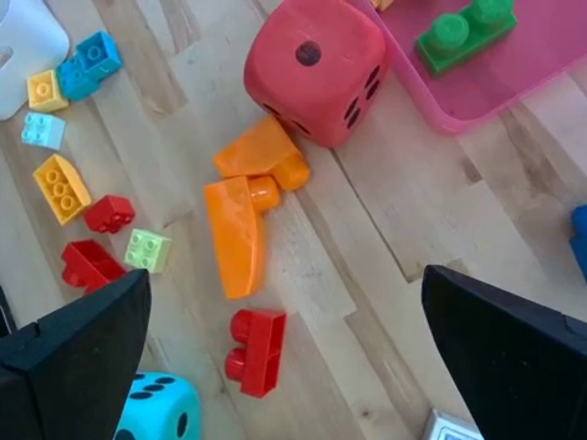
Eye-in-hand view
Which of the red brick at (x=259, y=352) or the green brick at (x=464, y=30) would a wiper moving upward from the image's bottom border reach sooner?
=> the red brick
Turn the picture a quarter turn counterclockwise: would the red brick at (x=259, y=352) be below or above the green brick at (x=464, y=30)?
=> below
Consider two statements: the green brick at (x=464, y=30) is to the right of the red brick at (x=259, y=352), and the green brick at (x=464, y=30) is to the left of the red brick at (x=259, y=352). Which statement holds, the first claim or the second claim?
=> the first claim
